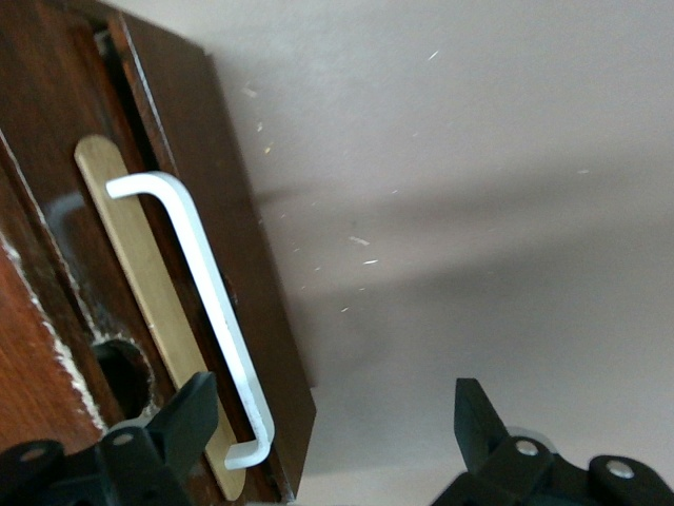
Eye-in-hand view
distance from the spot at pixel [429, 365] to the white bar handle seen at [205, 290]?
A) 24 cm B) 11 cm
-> A) 24 cm
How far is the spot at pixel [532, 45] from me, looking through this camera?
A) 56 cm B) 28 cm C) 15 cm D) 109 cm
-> B) 28 cm
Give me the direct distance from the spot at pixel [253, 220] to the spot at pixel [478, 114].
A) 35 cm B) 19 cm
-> B) 19 cm
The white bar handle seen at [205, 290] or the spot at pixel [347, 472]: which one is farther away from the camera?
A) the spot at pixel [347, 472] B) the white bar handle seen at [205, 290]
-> A) the spot at pixel [347, 472]
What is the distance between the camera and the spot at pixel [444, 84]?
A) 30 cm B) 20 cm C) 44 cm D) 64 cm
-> A) 30 cm
